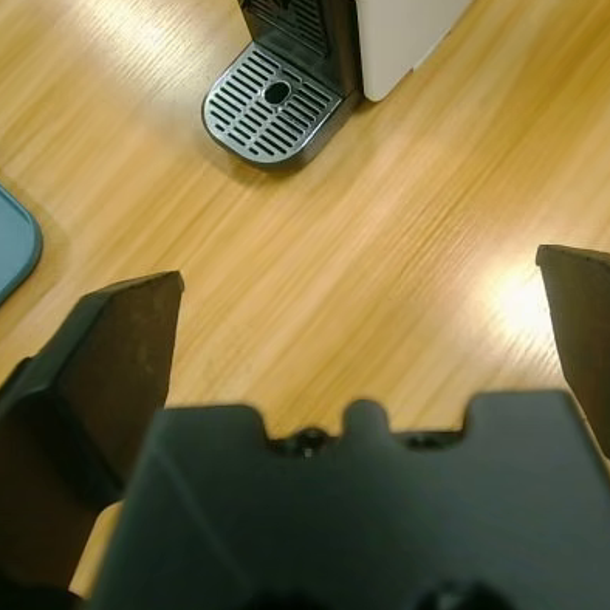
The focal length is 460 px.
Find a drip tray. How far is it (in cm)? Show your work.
Pixel: (270, 113)
Edge pixels: (219, 79), (320, 146)
Apparent size = sqrt((320 - 219)^2 + (146 - 79)^2) = 121 px
Actual size ≈ 8.6 cm
Depth = focal length * actual size / apparent size = 460 * 8.6 / 121 = 32.7 cm
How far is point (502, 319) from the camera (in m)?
0.30
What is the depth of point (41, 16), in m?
0.38
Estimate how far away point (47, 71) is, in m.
0.37
